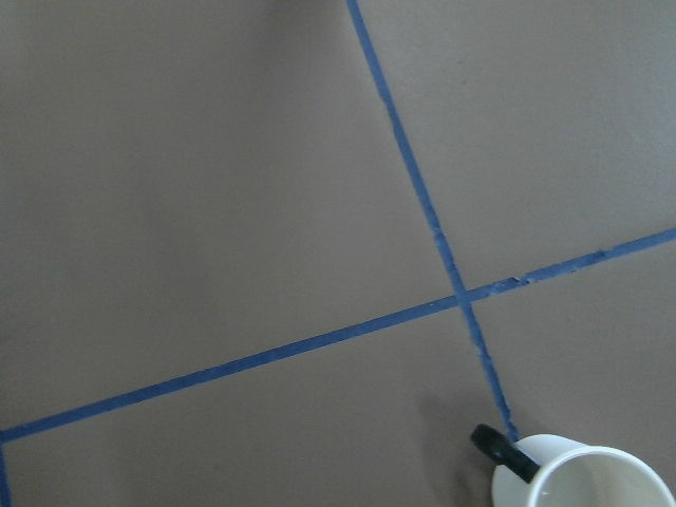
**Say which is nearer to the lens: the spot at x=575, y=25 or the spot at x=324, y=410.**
the spot at x=324, y=410

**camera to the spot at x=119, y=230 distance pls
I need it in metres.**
0.425 m

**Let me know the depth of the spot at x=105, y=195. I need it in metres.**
0.432 m

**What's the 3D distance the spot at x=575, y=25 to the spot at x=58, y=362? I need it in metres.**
0.549 m

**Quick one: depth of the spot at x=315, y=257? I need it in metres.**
0.419 m

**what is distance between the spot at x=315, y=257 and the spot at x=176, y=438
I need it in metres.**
0.183 m

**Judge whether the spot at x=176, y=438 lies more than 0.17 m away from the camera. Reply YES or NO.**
YES

